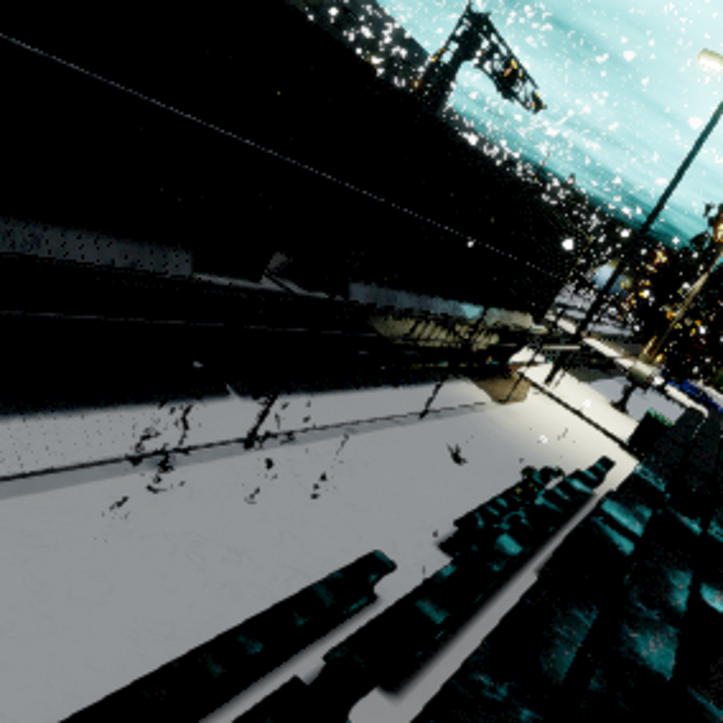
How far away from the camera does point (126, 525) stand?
6661mm

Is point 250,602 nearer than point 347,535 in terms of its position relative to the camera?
Yes

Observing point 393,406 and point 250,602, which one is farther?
point 393,406

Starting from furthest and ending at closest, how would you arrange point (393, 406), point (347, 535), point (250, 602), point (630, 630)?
point (393, 406)
point (347, 535)
point (250, 602)
point (630, 630)

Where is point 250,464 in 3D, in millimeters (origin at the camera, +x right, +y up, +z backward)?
(-1167, -1079, -8833)

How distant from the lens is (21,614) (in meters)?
5.25

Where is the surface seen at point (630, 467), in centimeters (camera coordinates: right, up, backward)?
(646, -250, -1955)

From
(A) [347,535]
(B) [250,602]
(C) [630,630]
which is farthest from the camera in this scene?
(A) [347,535]

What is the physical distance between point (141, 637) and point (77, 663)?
54 cm

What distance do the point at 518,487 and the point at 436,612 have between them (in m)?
5.55

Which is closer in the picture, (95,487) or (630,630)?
(630,630)

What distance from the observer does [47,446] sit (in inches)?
251

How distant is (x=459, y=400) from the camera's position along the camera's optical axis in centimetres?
1604

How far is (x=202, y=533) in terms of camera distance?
715 cm

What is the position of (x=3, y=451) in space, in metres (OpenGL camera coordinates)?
(-2.75, -0.68, -6.46)

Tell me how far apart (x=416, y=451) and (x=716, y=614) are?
8.09 meters

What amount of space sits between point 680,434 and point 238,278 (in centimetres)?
541

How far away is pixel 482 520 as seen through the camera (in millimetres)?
9841

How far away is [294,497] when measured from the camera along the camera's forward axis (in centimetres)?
867

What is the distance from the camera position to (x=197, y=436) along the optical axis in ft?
28.0

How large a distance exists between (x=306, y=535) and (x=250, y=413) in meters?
2.11

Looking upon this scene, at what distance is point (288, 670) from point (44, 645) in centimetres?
178

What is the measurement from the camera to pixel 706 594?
4246 mm
